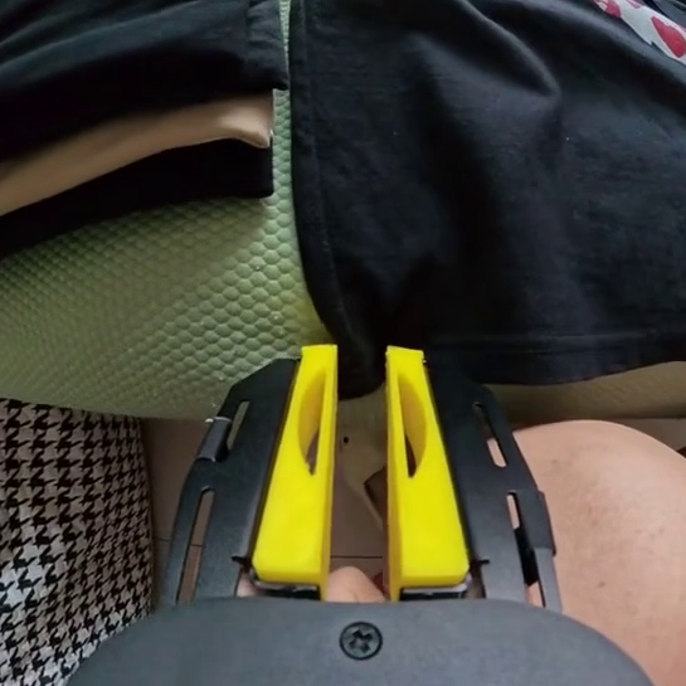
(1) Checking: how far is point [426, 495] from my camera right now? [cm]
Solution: ~7.5 cm
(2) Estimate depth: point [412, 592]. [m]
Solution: ~0.058 m
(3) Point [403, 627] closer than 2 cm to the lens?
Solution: no
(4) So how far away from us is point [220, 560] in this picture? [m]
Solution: ~0.061 m
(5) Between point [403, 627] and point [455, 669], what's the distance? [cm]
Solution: ~1.1 cm
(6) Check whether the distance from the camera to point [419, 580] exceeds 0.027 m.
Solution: yes
